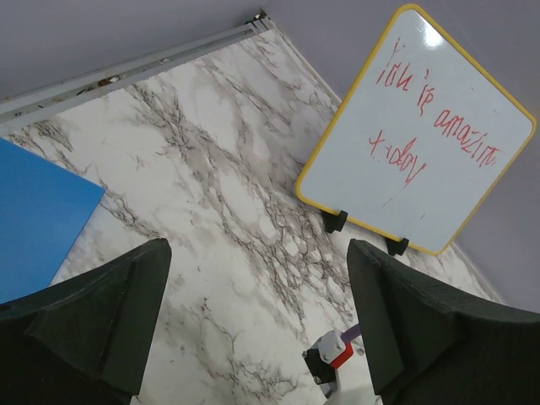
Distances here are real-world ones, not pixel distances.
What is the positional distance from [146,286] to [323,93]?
615 mm

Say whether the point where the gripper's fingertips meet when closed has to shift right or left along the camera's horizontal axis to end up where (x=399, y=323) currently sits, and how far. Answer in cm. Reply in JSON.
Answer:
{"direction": "right", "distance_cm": 4.2}

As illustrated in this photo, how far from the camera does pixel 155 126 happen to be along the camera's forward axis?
0.403m

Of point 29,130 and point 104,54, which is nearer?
point 29,130

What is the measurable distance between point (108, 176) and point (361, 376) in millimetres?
302

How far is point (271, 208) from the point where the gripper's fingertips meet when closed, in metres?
0.311

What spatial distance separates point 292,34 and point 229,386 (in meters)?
0.636

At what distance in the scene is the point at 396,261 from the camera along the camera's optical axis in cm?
11.3

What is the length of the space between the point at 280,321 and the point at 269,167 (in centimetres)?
21.6

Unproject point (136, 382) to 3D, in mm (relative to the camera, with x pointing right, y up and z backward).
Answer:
(-47, -60, -112)

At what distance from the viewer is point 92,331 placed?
0.279ft

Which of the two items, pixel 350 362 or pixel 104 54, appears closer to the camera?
pixel 350 362

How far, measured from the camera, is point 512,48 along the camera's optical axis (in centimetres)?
50.5

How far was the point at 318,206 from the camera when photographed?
0.479 metres

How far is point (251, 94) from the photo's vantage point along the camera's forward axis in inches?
20.86

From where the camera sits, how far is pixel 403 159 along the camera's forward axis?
49.0 centimetres

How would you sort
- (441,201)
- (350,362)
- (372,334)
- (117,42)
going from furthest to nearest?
(441,201) → (117,42) → (350,362) → (372,334)

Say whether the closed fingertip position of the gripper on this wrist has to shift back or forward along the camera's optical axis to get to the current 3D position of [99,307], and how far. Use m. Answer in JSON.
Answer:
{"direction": "back", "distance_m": 0.060}

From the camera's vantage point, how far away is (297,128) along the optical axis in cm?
56.5

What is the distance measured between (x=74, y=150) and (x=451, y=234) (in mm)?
599

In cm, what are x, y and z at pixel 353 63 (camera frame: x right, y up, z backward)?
(15.7, 27.9, -64.2)

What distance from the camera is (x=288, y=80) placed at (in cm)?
60.6

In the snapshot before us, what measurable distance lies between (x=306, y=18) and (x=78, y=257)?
588 mm

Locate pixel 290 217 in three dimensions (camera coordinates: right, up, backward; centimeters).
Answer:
(2.6, -1.5, -47.6)

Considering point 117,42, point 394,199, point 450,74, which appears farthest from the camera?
point 394,199

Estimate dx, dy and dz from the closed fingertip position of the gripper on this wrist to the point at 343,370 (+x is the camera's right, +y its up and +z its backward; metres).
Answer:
(0.056, -0.096, -0.081)

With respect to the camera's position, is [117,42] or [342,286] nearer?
[117,42]
